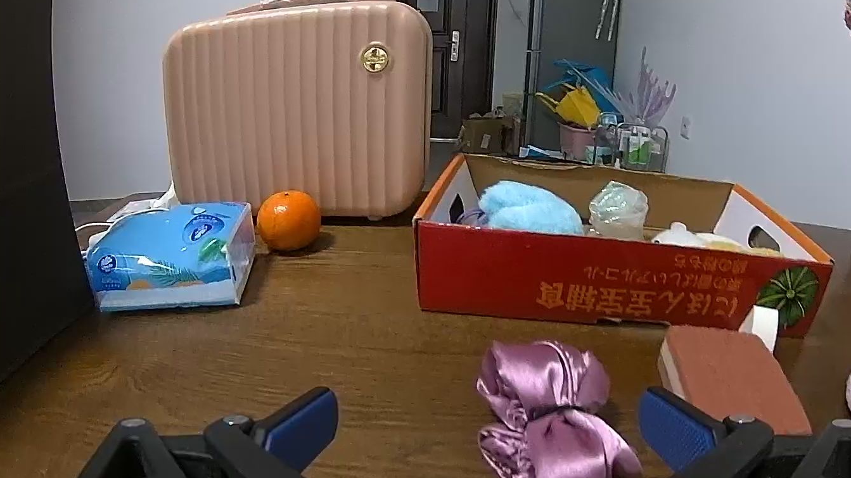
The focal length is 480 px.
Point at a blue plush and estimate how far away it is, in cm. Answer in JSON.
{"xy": [518, 206], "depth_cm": 35.7}
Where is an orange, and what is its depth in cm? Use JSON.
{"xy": [289, 215], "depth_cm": 40.7}
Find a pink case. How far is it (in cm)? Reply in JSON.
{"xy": [275, 100], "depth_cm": 42.3}
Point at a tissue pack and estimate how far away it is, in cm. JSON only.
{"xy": [184, 255], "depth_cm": 30.4}
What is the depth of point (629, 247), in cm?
30.8
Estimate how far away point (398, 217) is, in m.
0.518
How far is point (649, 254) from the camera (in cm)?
30.9
